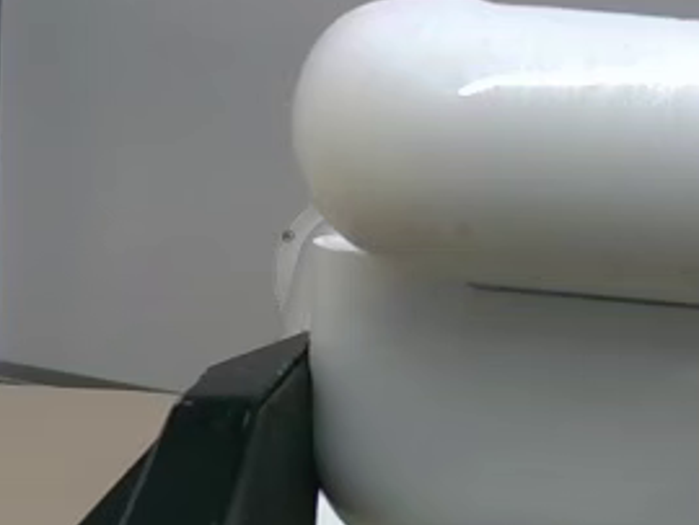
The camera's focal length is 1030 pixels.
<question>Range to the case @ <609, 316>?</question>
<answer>About 8.3 cm</answer>
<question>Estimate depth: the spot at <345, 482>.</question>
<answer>About 9.3 cm</answer>
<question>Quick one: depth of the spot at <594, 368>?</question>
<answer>About 8.4 cm</answer>
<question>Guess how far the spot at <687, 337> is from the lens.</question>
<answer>About 8.2 cm</answer>
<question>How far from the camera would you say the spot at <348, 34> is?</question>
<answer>About 7.9 cm</answer>
